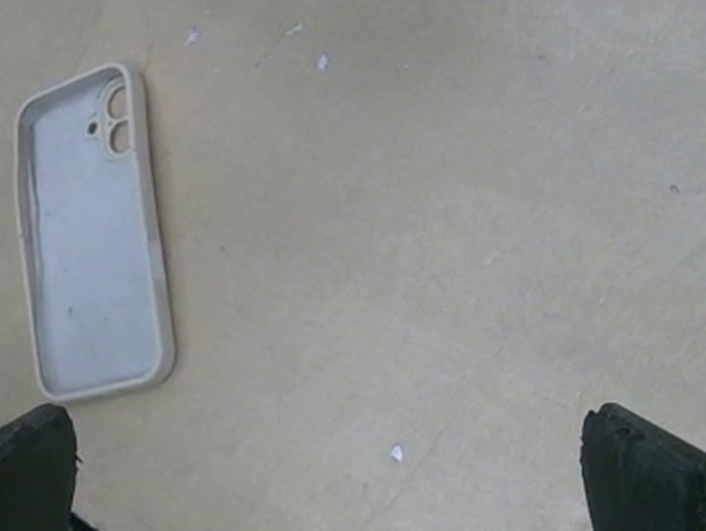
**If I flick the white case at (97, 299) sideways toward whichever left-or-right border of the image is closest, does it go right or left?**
left

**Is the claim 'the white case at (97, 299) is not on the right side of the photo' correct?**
yes

